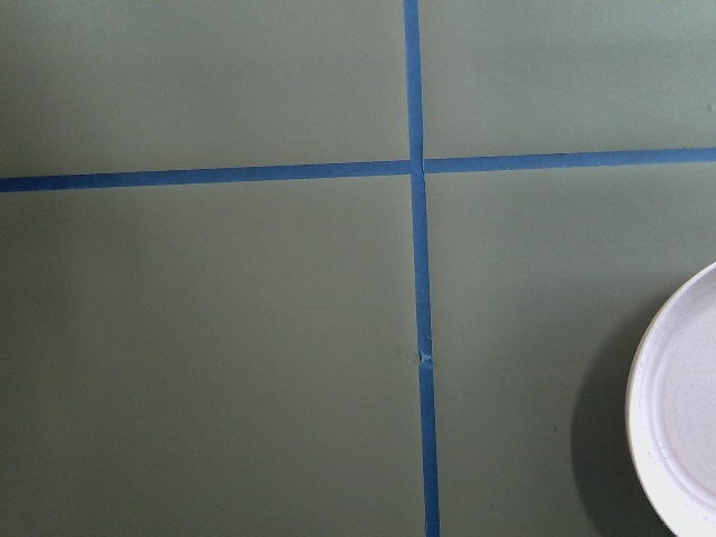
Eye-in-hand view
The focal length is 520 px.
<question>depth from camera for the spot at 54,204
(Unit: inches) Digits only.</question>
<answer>14.3</answer>
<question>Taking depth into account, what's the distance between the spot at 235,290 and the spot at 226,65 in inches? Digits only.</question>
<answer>6.2</answer>
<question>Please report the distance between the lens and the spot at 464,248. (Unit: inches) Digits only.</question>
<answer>14.3</answer>
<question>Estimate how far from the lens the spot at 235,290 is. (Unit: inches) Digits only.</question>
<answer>14.3</answer>
